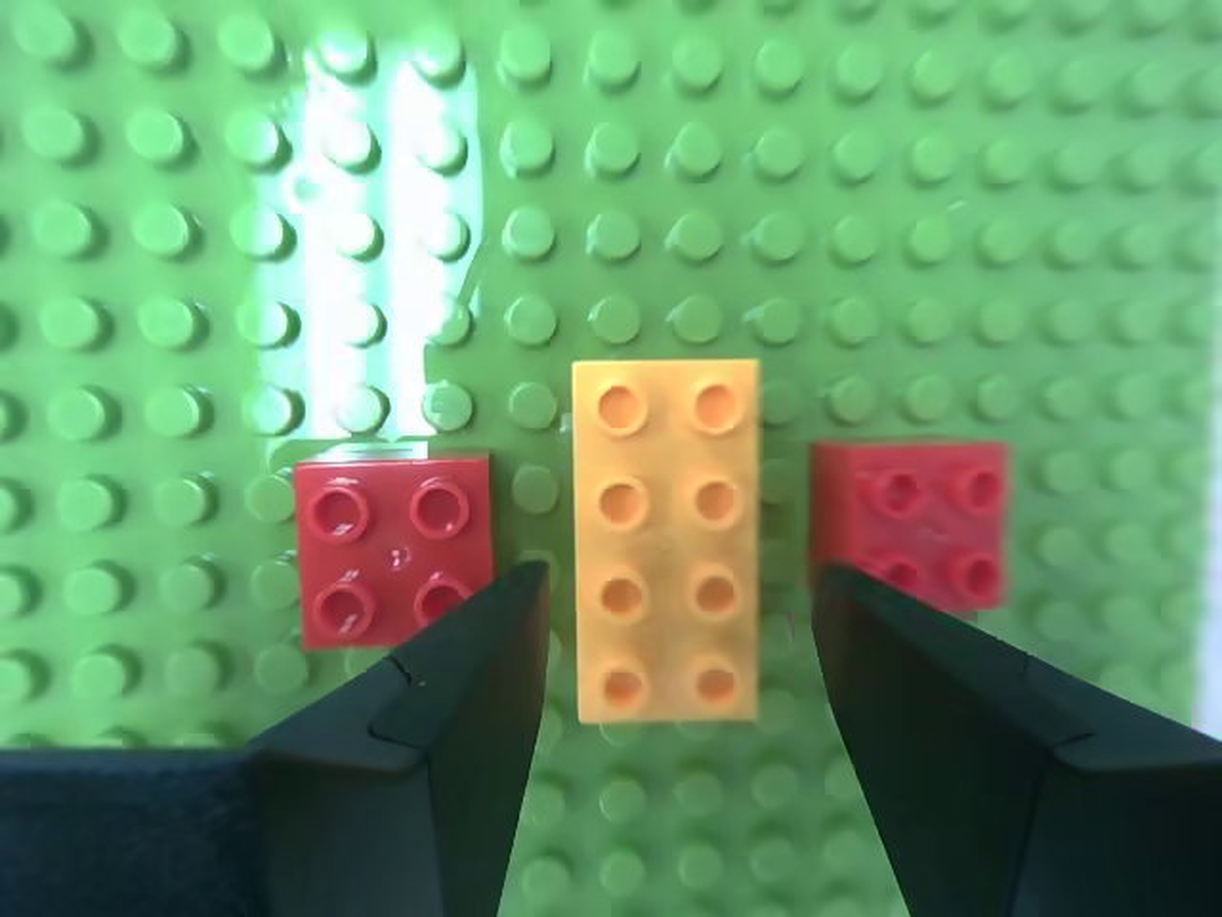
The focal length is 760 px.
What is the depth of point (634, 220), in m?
0.140
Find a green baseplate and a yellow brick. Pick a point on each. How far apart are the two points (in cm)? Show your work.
Green baseplate: pixel (957, 191), depth ≈ 15.0 cm
Yellow brick: pixel (667, 539), depth ≈ 12.7 cm
Difference across the image ≈ 8.9 cm
Depth difference = 15.0 − 12.7 = 2.3 cm
Straight-line distance = √(difference across the image² + depth difference²) = √(8.9² + 2.3²) = 9.2 cm
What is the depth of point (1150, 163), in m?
0.154
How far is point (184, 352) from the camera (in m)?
0.135
